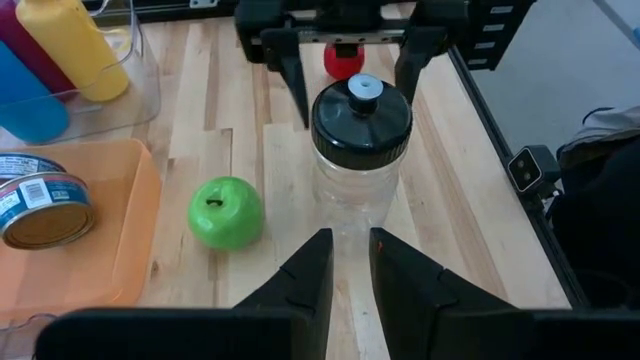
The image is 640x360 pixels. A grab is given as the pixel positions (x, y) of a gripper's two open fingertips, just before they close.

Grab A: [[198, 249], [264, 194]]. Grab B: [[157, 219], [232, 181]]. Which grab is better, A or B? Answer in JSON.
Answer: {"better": "A", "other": "slips"}

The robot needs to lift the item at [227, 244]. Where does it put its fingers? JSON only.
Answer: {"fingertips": [[190, 239], [264, 196]]}

